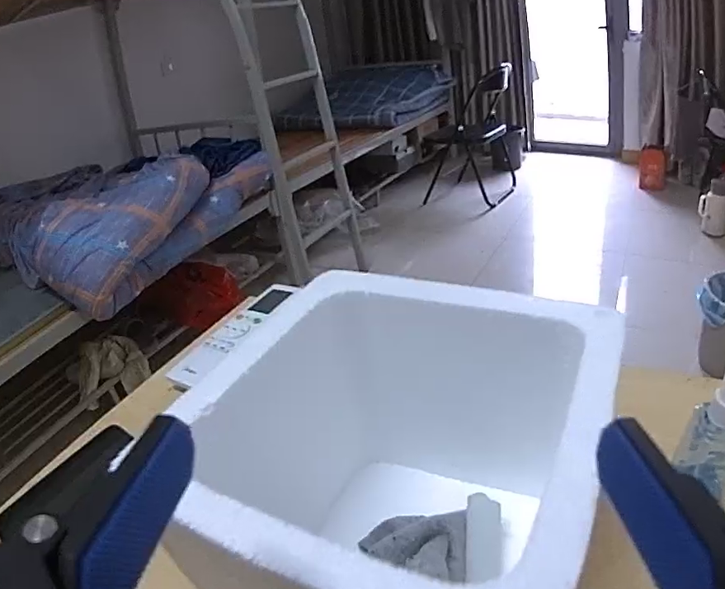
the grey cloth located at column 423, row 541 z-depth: 0.3m
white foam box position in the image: column 303, row 574
